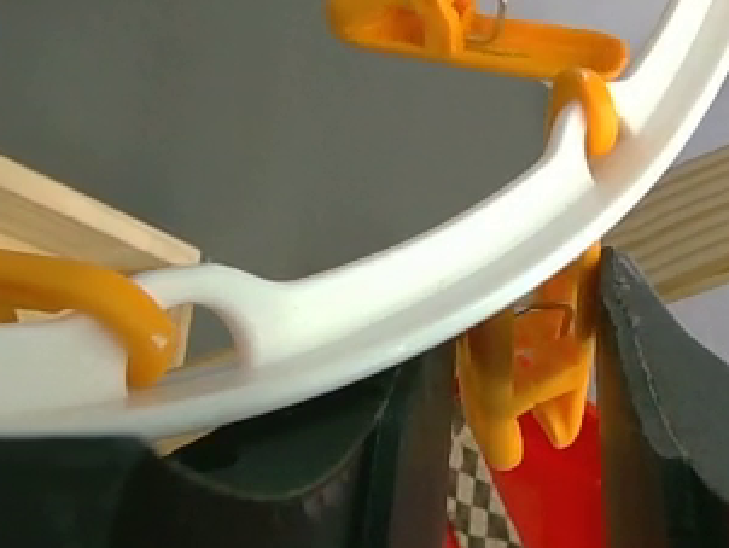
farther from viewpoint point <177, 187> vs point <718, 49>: point <177, 187>
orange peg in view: yes
